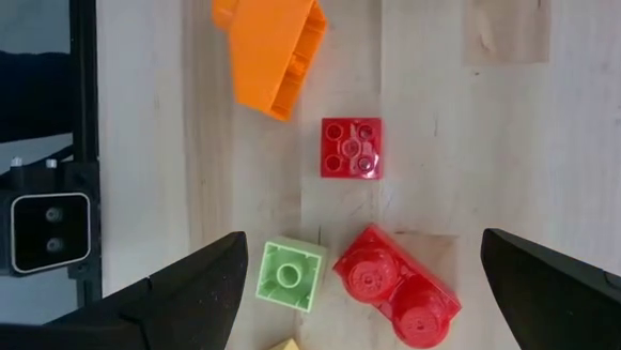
Prompt: If a tape measure were stretched from the orange block at pixel column 274, row 28 to the red block at pixel column 390, row 283, which way would it unroll in the image, right or left?
1) left
2) right
Response: 2

Prompt: If the red block at pixel column 390, row 283 had been mistakenly moved to exactly where the small green block at pixel column 293, row 257 is, which way would it need to go back in the image, right or left?
1) left
2) right
Response: 2

Prompt: When a scanner sweeps this picture from top to bottom, does it reach the red block at pixel column 390, row 283 earlier than the orange block at pixel column 274, row 28?
1) yes
2) no
Response: 2

